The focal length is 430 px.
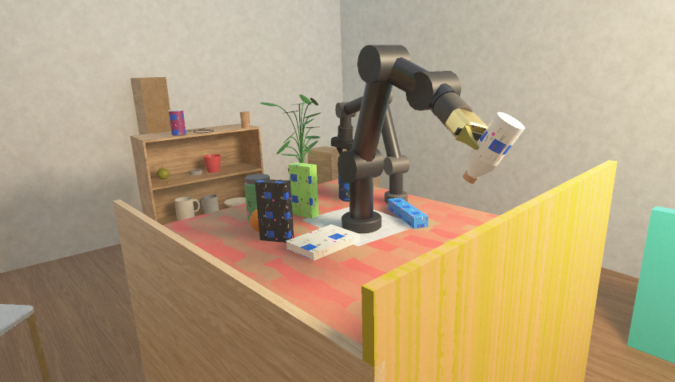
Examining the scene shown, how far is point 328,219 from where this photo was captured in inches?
54.63

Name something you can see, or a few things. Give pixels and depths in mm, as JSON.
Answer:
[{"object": "bottle", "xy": [493, 146], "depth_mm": 854}, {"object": "box", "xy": [407, 212], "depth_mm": 1317}, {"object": "book", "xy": [322, 242], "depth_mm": 1149}]

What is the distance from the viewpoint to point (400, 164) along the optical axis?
1.48 m

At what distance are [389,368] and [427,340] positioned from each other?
0.274ft

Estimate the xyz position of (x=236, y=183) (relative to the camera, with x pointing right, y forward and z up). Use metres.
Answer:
(-0.593, 2.508, 0.044)

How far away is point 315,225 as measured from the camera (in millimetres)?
1335

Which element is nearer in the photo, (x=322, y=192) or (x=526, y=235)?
(x=526, y=235)

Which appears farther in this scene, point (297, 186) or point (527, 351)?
point (297, 186)

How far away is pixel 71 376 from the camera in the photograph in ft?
6.94

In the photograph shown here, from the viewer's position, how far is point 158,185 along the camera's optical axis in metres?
2.04

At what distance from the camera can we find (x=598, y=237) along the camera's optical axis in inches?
43.94

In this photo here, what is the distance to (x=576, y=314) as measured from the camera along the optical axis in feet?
3.64

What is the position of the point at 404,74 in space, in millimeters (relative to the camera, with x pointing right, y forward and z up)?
(165, 1055, 287)

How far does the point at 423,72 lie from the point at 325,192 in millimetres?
761

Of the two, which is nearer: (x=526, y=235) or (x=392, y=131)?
(x=526, y=235)

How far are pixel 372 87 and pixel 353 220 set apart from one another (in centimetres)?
39.2

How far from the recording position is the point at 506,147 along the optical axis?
0.85 meters

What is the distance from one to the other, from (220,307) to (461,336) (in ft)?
1.51
